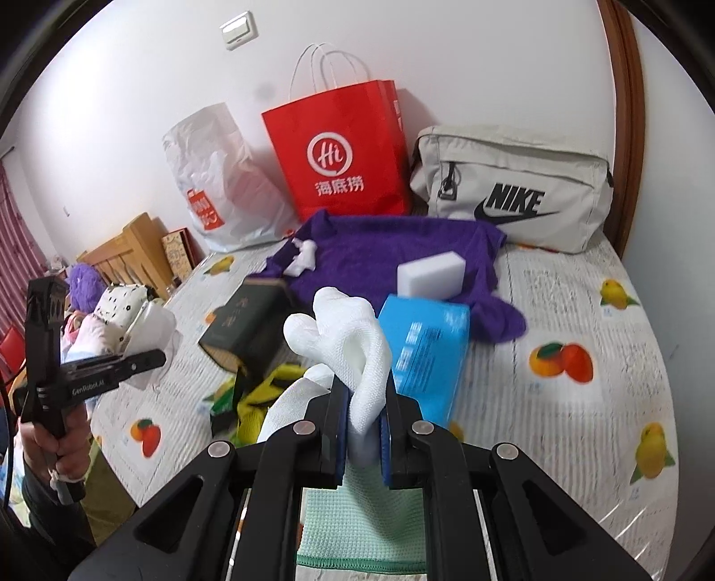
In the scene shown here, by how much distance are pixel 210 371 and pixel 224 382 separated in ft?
0.12

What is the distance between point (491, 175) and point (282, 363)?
1.310ft

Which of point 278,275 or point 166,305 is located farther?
point 166,305

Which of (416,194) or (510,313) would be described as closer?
(510,313)

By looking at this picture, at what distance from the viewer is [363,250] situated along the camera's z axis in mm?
459

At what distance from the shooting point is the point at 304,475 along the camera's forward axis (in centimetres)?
6.3

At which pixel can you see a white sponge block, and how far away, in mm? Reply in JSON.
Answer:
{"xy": [431, 274], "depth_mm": 299}

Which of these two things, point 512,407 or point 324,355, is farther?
point 512,407

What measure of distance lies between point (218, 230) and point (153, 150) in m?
0.54

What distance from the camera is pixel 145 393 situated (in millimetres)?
327

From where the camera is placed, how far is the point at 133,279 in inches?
41.38

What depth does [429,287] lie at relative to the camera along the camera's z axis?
305 mm

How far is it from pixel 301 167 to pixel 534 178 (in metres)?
0.41

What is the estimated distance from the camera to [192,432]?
0.881 feet

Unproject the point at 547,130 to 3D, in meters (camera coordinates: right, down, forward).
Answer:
(0.368, -0.347, 0.375)

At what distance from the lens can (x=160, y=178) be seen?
68.7 cm

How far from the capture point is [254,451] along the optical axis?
69 millimetres

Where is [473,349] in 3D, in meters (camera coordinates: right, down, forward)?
(0.121, 0.050, 0.283)
